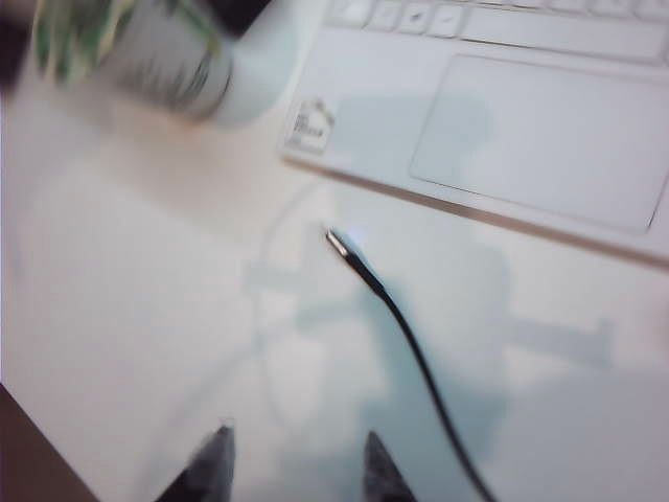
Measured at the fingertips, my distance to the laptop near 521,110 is 198 mm.
